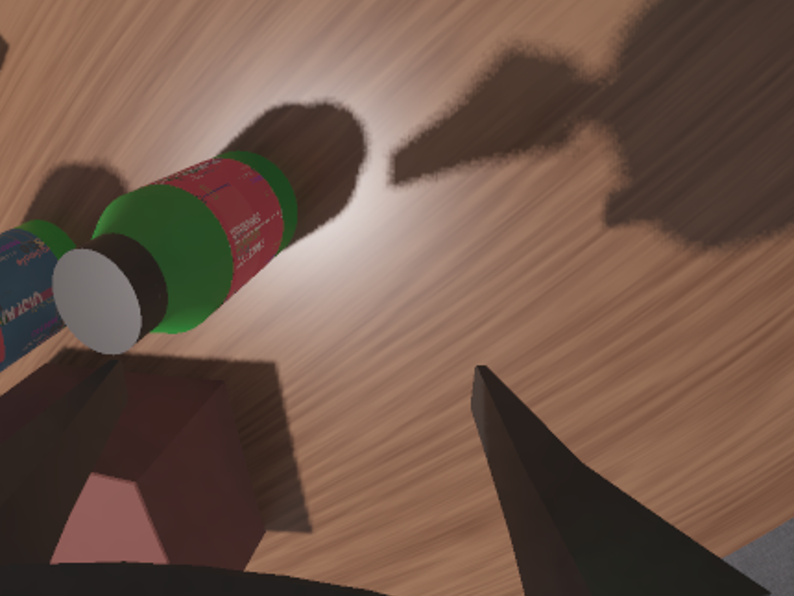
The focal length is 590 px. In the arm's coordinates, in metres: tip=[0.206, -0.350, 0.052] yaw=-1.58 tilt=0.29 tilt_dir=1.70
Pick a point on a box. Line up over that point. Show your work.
Box: pixel (144, 471)
Where the gripper would land: (385, 249)
Offset right in the image: about -0.071 m
Offset up in the image: about -0.071 m
Image right, in the arm's axes = (cos(yaw), sin(yaw)) = (cos(-1.58), sin(-1.58)) = (-0.009, -1.000)
Image up, in the arm's axes = (-sin(yaw), cos(yaw)) = (1.000, -0.009)
Move = offset right * image right + offset up * image up = -0.071 * (-0.009, -1.000) + (-0.071) * (1.000, -0.009) = (-0.070, 0.072) m
Target = tip + move = (0.206, -0.350) + (-0.070, 0.072) = (0.136, -0.278) m
Distance to move = sqrt((-0.070)^2 + 0.072^2) = 0.100 m
Lined up already (within 0.02 m)? 0.100 >= 0.02, so no
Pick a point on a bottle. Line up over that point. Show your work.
Bottle: pixel (174, 251)
Where the gripper would land: (385, 249)
Offset right in the image: about -0.042 m
Offset up in the image: about 0.020 m
Image right, in the arm's axes = (cos(yaw), sin(yaw)) = (cos(-1.58), sin(-1.58)) = (-0.009, -1.000)
Image up, in the arm's axes = (-sin(yaw), cos(yaw)) = (1.000, -0.009)
Move = offset right * image right + offset up * image up = -0.042 * (-0.009, -1.000) + 0.020 * (1.000, -0.009) = (0.020, 0.042) m
Target = tip + move = (0.206, -0.350) + (0.020, 0.042) = (0.226, -0.308) m
Distance to move = sqrt(0.020^2 + 0.042^2) = 0.047 m
Lined up already (within 0.02 m)? 0.047 >= 0.02, so no
